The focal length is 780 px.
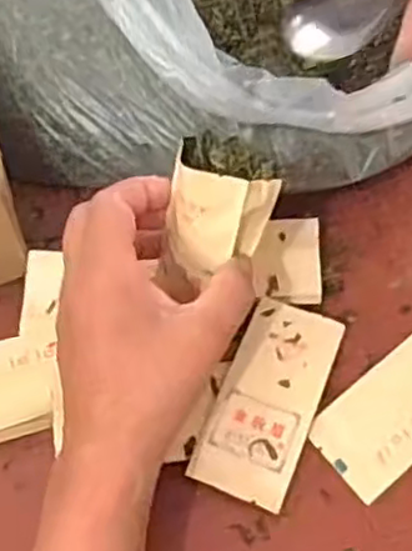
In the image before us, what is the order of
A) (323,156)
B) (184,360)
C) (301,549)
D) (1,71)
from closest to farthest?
(184,360)
(301,549)
(323,156)
(1,71)

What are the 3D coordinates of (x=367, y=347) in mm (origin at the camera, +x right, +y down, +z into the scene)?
(94, 42, 447)

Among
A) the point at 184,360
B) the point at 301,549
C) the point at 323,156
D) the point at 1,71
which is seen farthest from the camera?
the point at 1,71

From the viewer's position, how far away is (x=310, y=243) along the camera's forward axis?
46.7cm

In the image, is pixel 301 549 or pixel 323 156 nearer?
pixel 301 549

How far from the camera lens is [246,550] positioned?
15.66 inches

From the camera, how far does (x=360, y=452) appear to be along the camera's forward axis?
41.6cm

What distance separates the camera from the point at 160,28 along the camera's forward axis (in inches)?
16.18

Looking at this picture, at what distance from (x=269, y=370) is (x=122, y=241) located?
12.0cm

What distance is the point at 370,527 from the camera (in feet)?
1.32

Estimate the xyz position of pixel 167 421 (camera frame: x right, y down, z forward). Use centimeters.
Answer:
(-1.6, 6.2, 33.7)

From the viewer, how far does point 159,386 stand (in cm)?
33.5

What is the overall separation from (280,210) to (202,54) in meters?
0.12

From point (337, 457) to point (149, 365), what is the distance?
137mm

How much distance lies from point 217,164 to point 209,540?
0.620 feet

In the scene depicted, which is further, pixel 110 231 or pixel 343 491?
pixel 343 491

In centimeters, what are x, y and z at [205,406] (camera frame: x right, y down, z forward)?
(0.0, 7.0, 42.0)

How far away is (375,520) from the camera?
402 millimetres

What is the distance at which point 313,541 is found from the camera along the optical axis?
399mm

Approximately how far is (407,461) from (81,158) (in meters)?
0.26

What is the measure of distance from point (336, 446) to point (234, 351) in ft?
0.25

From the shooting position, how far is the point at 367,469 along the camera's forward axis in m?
0.41

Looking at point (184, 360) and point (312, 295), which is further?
point (312, 295)
